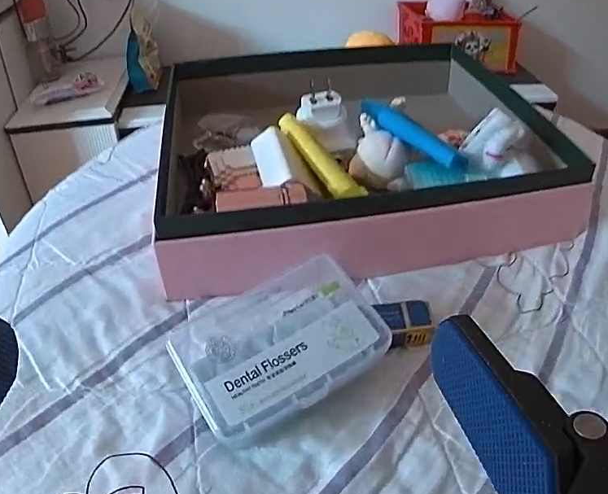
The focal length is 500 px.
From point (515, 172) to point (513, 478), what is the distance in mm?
267

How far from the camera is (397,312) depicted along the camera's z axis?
26.3cm

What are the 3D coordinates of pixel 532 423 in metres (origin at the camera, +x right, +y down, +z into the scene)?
(0.041, 0.032, 0.078)

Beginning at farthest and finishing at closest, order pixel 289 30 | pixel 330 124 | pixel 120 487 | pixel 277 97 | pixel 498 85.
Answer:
pixel 289 30 → pixel 277 97 → pixel 498 85 → pixel 330 124 → pixel 120 487

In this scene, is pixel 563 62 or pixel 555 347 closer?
pixel 555 347

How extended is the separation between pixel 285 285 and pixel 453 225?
11.5cm

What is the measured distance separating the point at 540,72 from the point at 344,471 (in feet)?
5.79

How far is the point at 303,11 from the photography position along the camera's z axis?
1.36 m

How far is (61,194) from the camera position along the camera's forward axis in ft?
1.19

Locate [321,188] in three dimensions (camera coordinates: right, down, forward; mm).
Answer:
(12, -39, 335)

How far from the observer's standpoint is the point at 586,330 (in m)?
0.26

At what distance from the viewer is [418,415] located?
228mm

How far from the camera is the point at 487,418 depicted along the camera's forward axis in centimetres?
9.1

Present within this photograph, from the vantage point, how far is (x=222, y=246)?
0.873ft

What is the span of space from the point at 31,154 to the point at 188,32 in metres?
0.58

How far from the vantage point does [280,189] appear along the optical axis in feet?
0.95

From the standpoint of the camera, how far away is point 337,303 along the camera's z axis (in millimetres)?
228

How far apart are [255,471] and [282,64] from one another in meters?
0.36

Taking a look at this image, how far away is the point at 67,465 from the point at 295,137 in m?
0.25

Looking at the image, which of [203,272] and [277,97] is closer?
[203,272]

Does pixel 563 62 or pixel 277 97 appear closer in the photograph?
pixel 277 97

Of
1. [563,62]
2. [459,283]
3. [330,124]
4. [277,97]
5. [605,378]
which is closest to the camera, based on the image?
[605,378]

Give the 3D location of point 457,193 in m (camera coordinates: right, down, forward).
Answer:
(0.088, -0.028, 0.276)
